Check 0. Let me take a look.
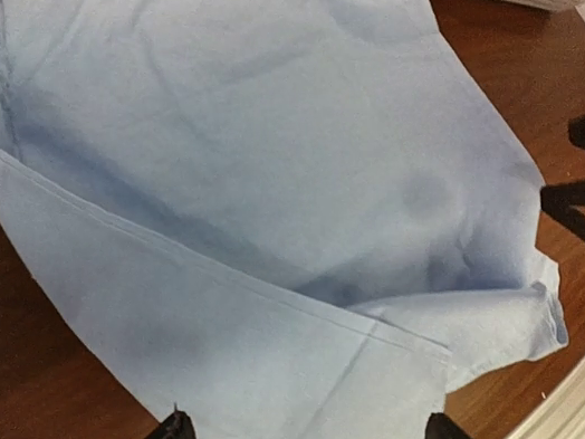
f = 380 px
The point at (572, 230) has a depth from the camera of 15.0cm.
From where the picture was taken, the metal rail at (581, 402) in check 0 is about 26.7cm away.
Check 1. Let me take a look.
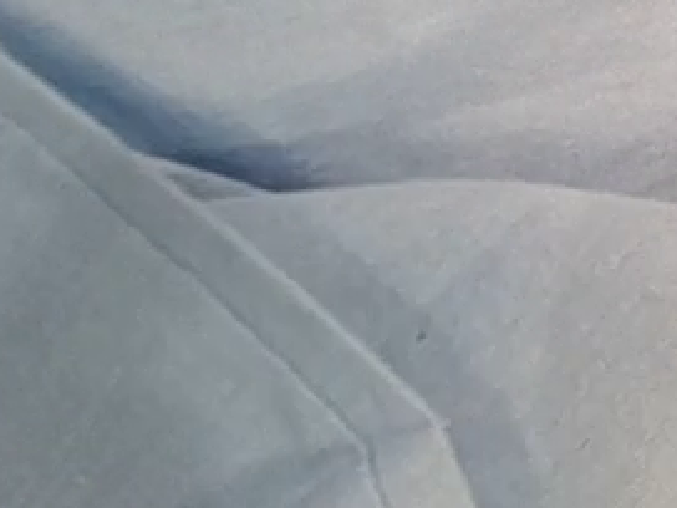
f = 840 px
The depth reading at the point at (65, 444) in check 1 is 16.7cm.
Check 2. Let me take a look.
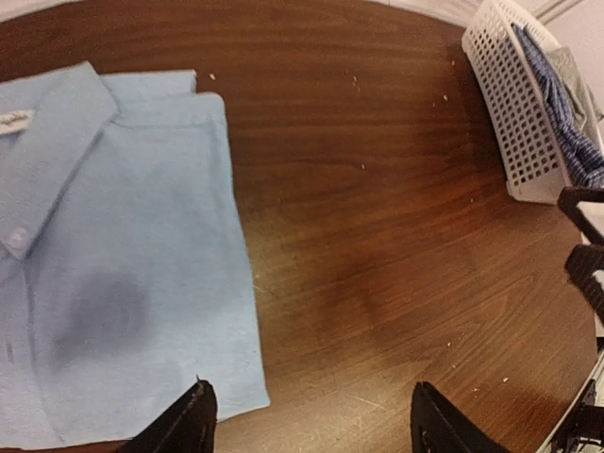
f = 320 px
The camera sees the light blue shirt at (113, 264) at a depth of 18.0cm.
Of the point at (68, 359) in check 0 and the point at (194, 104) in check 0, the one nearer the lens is the point at (68, 359) in check 0.
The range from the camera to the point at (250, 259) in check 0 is 23.6cm.
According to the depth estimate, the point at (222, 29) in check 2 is 24.9cm from the camera.
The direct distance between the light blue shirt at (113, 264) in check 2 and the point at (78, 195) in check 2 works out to 5.5cm.
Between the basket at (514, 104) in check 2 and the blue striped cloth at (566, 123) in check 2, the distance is 9.8cm.
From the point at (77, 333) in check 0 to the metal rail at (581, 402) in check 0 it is 44.4cm.
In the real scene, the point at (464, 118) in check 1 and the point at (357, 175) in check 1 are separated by 3.0cm, point to point.
